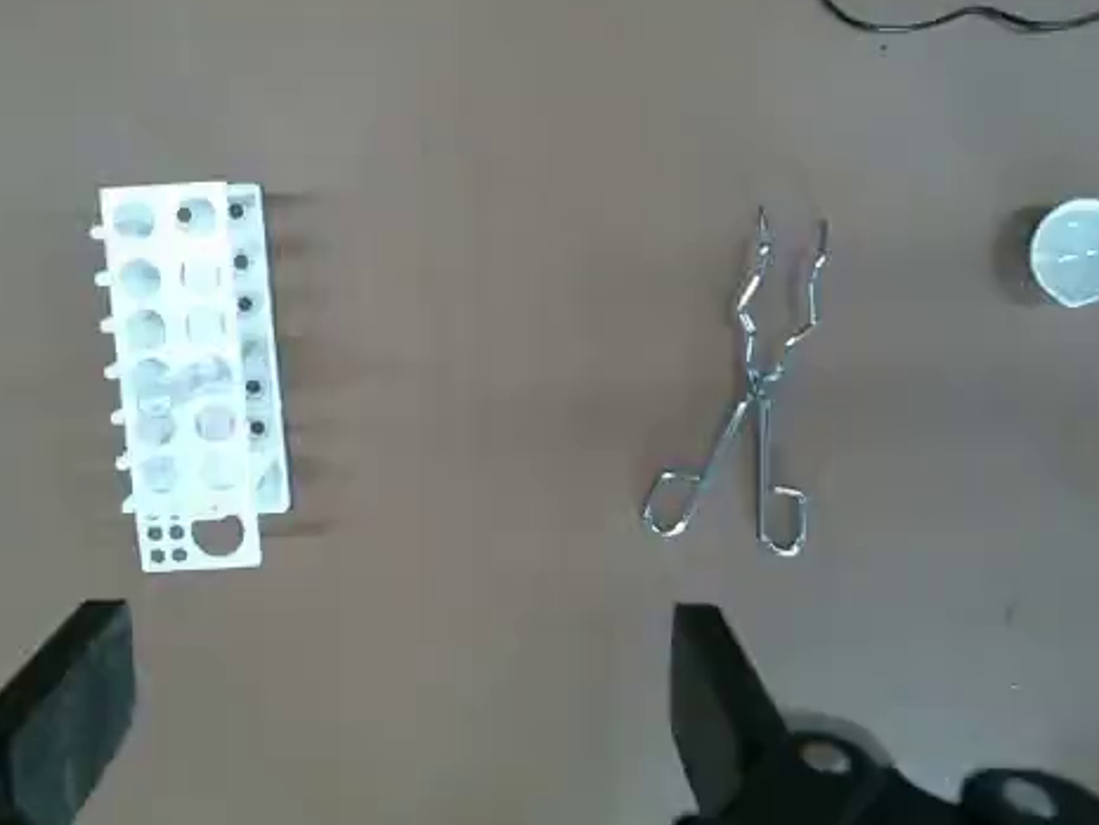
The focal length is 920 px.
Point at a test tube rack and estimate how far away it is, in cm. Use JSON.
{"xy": [185, 374], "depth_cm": 51.6}
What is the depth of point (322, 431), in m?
0.617
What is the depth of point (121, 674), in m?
0.139
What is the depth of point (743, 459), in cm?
62.0
